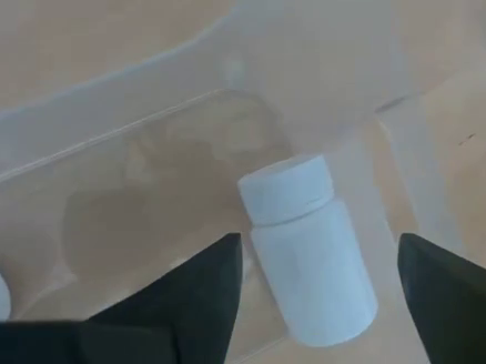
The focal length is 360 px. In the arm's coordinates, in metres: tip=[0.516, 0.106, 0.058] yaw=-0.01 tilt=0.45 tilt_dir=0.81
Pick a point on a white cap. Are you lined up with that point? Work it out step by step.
White cap: pixel (287, 192)
Spot straight below the gripper: (302, 249)
Error right in the image: about -0.005 m
Error up in the image: about 0.020 m
Image right, in the arm's axes = (cos(yaw), sin(yaw)) = (cos(-0.01), sin(-0.01)) = (1.000, -0.010)
Image up, in the arm's axes = (-sin(yaw), cos(yaw)) = (0.010, 1.000)
Move = error right * image right + error up * image up = -0.005 * (1.000, -0.010) + 0.020 * (0.010, 1.000) = (-0.005, 0.020) m
Target = tip + move = (0.516, 0.106) + (-0.005, 0.020) = (0.511, 0.126) m
Length of the move = sqrt((-0.005)^2 + 0.020^2) = 0.021 m
Lined up (within 0.02 m)? 0.021 >= 0.02, so no
